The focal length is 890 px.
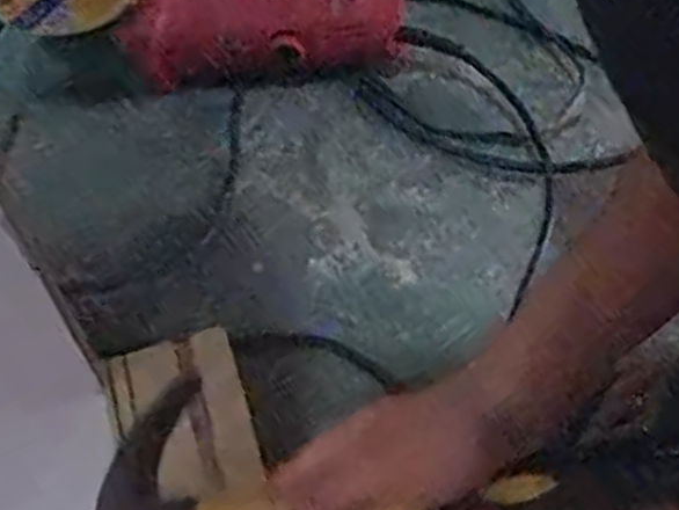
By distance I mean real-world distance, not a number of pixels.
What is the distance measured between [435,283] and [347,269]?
59mm

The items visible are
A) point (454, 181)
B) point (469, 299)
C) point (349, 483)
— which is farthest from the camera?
point (454, 181)

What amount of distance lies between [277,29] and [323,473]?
0.386 m

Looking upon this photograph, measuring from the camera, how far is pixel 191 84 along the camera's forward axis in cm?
65.8

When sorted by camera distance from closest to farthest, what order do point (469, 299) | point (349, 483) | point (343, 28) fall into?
point (349, 483) < point (469, 299) < point (343, 28)

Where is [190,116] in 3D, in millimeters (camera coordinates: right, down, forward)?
(-111, -104, 673)

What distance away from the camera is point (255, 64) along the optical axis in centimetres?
67.3

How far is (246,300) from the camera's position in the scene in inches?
22.77

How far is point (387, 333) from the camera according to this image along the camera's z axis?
0.568 meters

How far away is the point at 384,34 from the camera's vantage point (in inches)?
28.04

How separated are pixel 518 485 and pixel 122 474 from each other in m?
0.173

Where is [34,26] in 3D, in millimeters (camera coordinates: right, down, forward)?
(-208, -156, 620)

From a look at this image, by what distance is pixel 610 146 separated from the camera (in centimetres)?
63.7

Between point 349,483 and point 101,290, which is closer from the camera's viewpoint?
point 349,483

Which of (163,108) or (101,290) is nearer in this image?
(101,290)

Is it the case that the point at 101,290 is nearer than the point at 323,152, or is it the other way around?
the point at 101,290

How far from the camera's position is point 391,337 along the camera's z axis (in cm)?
56.7

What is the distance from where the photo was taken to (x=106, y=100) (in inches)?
25.52

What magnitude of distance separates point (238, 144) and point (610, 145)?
0.272 m

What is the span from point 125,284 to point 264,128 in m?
0.160

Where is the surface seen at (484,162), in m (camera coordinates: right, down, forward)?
(0.106, -0.067, 0.643)

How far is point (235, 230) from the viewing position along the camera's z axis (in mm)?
617

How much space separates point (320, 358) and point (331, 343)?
0.013 metres
